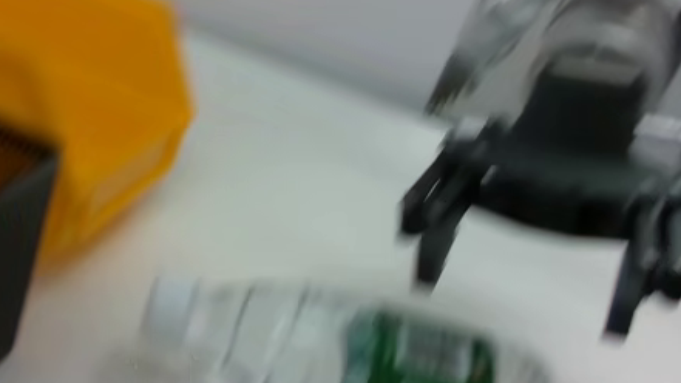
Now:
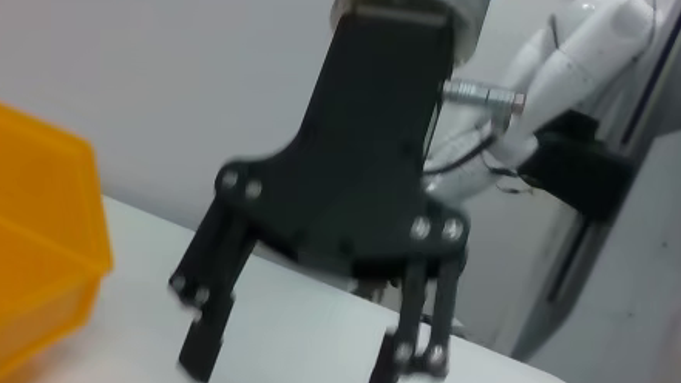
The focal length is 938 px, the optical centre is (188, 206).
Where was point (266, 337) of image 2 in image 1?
[343, 169]
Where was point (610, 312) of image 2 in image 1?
out of view
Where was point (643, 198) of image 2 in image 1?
out of view
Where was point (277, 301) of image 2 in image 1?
[354, 130]
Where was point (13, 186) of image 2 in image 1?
[95, 40]
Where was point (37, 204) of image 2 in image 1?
[120, 57]
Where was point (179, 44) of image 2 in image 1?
out of view
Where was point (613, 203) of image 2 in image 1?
out of view
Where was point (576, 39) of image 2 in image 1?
out of view
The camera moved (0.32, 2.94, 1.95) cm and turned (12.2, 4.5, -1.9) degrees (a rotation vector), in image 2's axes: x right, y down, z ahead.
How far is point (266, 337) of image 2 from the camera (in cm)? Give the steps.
In image 1: (343, 169)
Lens distortion: small
With the camera's turn undone = (343, 169) rotated by (-12.2, -4.5, 1.9) degrees = (267, 374)
Disparity in y = 374 - 337 = 37 px
Pixels from centre = 374 - 206 = 168 px
Depth = (focal length × move down - pixels from centre × move ahead) / disparity = (938 × 2.94 - 168 × 1.95) / 37 = (2757.72 - 327.6) / 37 = 2430.12 / 37 = 65.7 cm
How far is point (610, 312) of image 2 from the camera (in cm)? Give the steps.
In image 1: out of view, so can't triangulate
Depth by eye ≈ 202.7 cm
